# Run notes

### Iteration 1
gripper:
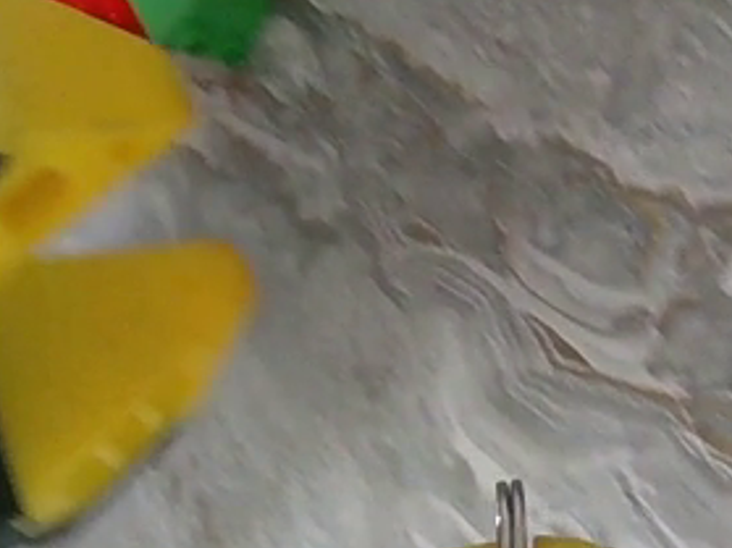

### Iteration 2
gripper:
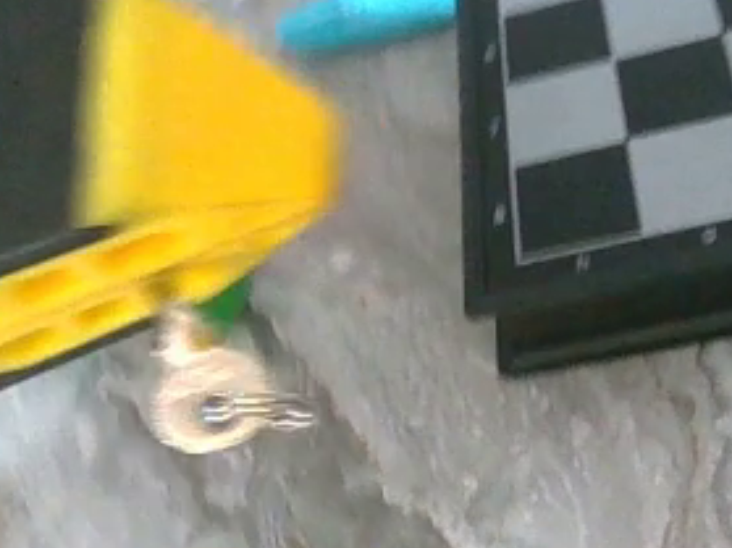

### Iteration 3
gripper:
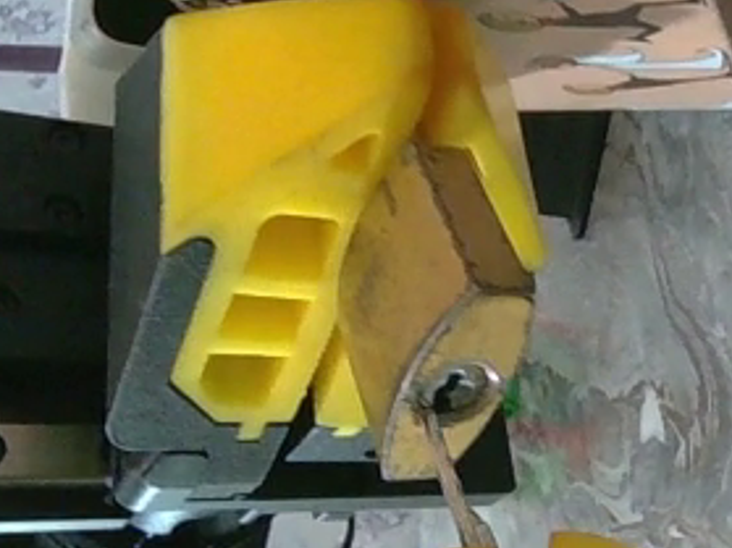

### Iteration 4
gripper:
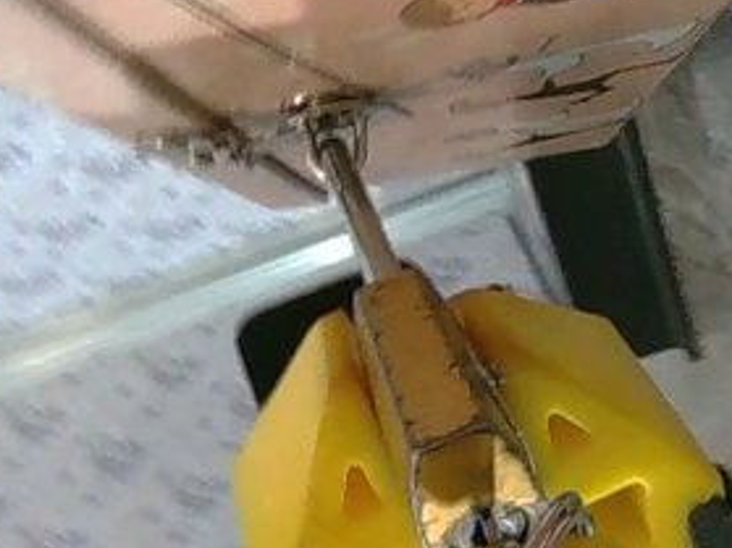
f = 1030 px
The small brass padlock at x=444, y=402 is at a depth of 9.5cm.
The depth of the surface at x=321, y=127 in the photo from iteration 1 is 29.5cm.
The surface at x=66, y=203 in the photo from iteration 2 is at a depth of 12.6cm.
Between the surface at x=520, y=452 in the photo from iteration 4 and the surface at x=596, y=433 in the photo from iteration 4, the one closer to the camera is the surface at x=520, y=452 in the photo from iteration 4.
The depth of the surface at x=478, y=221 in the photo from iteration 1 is 25.2cm.
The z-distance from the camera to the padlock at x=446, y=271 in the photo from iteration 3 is 11.4cm.
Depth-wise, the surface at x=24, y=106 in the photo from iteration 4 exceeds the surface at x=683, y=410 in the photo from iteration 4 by 23.9cm.
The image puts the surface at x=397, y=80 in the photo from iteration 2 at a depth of 45.7cm.
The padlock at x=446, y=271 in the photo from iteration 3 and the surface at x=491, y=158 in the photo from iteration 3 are 1.9cm apart.
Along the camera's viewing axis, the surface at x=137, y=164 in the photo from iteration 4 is 81.4cm out.
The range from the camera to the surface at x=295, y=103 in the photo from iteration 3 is 12.5cm.
